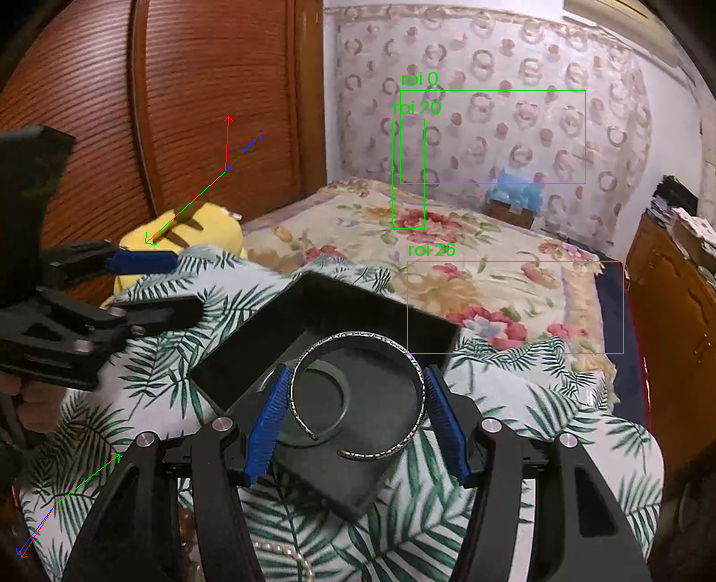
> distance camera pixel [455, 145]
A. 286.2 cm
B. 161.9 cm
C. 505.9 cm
B
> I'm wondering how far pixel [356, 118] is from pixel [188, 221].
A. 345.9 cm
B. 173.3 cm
B
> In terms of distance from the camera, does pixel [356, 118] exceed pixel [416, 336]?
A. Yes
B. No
A
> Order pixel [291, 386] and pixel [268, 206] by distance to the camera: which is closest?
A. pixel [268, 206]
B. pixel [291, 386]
B
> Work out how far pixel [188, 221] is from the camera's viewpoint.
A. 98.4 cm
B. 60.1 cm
B
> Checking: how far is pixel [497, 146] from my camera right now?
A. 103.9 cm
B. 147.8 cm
B
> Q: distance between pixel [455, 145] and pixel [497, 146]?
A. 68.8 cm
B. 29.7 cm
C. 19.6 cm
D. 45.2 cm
B
